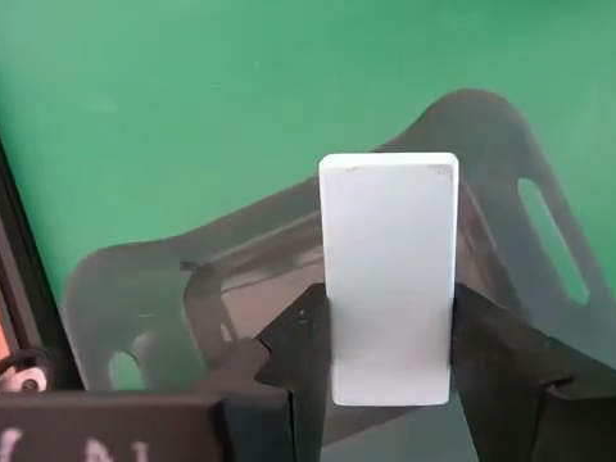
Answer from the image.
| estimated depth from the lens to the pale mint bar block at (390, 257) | 91 millimetres |
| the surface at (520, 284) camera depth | 219 millimetres |
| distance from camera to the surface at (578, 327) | 212 millimetres |
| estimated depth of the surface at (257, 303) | 240 millimetres |
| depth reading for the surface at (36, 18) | 284 millimetres |
